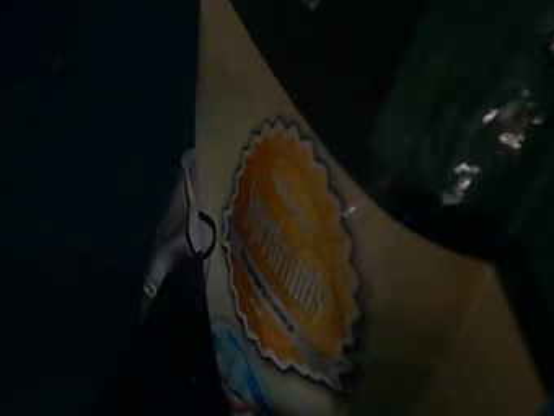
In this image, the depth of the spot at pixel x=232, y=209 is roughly 6.7 cm.
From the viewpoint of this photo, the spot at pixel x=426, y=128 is 5.4 cm away.
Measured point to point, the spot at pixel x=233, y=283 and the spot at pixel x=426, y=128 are 2.5 cm apart.
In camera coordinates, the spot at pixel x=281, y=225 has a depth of 6.3 cm.
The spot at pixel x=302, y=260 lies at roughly 6.3 cm from the camera.
